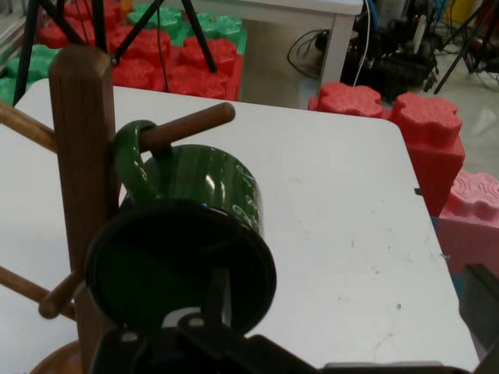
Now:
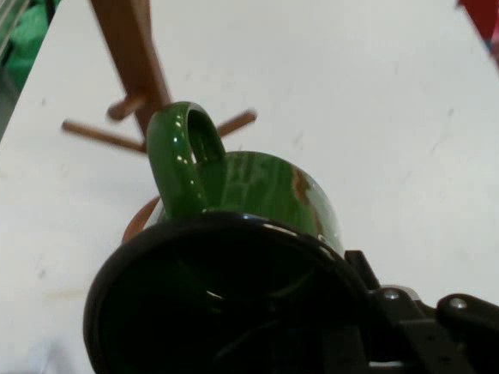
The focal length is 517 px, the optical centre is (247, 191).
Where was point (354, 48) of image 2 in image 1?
[315, 210]
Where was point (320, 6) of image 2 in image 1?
[290, 158]
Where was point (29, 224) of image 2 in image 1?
out of view
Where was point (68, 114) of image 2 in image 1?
[4, 210]
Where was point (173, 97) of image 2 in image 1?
hidden
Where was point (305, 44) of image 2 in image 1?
[269, 193]
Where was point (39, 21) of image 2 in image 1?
[6, 94]
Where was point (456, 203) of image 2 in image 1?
out of view
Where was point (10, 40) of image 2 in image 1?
out of view
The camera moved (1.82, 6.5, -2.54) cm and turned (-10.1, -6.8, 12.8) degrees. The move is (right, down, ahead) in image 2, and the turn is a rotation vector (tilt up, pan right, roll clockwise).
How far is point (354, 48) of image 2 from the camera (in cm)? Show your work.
Same point in image 1: (315, 210)
Lens distortion: small
Corrected for the turn = (315, 210) rotated by (10.1, 6.8, -12.8) degrees = (372, 95)
Parallax in y = 95 - 48 = 47 px
Pixels from centre = 95 - 191 = -96 px
Depth = (focal length × move down - pixels from centre × move ahead) / parallax = (517 × 6.5 - (-96) × (-2.54)) / 47 = (3360.5 - 243.84) / 47 = 3116.66 / 47 = 66.3 cm
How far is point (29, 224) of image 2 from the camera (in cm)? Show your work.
Same point in image 1: out of view, so can't triangulate
Depth by eye ≈ 54.8 cm
